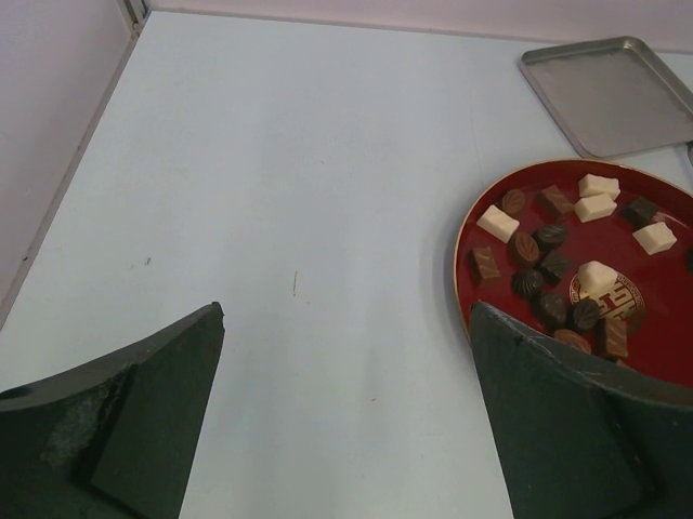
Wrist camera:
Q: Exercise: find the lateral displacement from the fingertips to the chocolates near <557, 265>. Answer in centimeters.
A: right 19.4
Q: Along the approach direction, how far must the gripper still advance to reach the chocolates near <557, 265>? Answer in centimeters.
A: 16.4
